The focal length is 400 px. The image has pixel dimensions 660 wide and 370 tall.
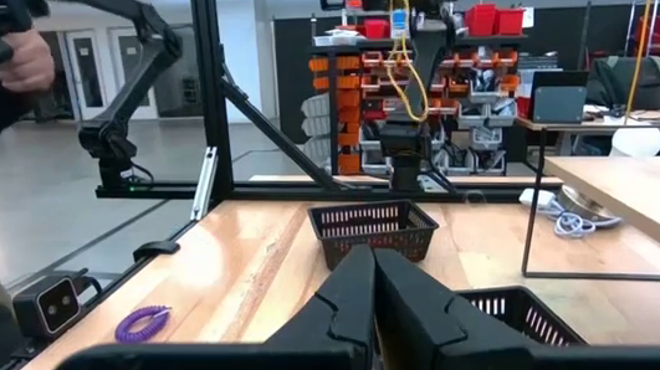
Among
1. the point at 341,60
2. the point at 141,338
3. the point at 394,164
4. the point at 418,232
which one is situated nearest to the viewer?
the point at 141,338

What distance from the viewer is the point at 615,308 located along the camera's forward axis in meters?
0.411

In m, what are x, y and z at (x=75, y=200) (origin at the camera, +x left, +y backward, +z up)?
(2.177, -3.416, -0.132)

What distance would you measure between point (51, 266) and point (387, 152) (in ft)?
7.623

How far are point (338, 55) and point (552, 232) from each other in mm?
2159

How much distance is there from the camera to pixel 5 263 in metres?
2.308

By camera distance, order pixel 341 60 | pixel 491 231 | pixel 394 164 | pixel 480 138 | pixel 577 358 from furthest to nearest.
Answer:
pixel 341 60
pixel 480 138
pixel 394 164
pixel 491 231
pixel 577 358

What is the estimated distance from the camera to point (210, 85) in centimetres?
73.8

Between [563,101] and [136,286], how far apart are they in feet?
7.152

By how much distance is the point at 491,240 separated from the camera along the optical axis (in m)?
0.581

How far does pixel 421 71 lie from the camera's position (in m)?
0.669

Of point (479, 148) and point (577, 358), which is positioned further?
point (479, 148)

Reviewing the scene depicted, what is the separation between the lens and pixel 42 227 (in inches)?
110.92

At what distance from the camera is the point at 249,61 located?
4642mm

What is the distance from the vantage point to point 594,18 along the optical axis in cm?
358.3

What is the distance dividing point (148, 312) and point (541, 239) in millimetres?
524

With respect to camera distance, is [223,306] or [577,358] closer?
[577,358]

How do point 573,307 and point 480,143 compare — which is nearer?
point 573,307

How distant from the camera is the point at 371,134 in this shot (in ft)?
8.283

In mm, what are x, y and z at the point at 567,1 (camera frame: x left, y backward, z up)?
(-2340, -3953, 1808)

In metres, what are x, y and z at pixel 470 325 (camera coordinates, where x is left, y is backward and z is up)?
(-0.022, -0.062, -0.022)

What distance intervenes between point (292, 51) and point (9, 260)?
263.7 cm

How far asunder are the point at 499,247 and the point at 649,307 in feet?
0.591
